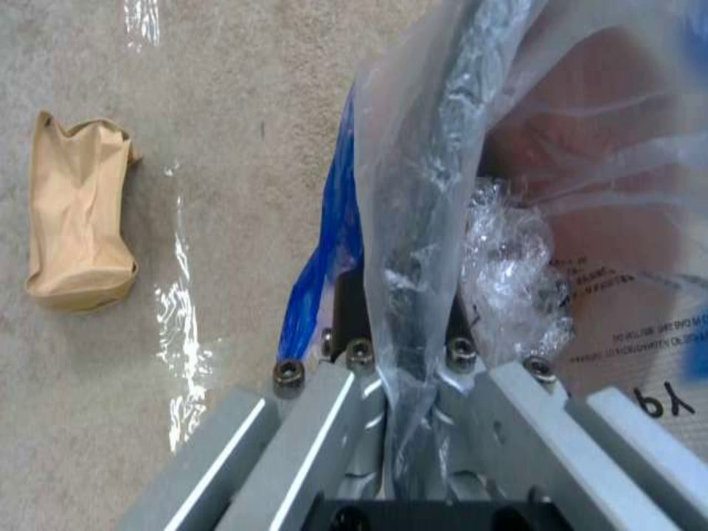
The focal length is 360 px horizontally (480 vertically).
Is point <164, 251> less than 90 centimetres out from the lens? (Y/N) Answer: Y
Is point <131, 415> less than 20 centimetres out from the lens? (Y/N) Answer: N
Is the brown bag at <77, 213> less than 20 centimetres out from the lens? (Y/N) Answer: N
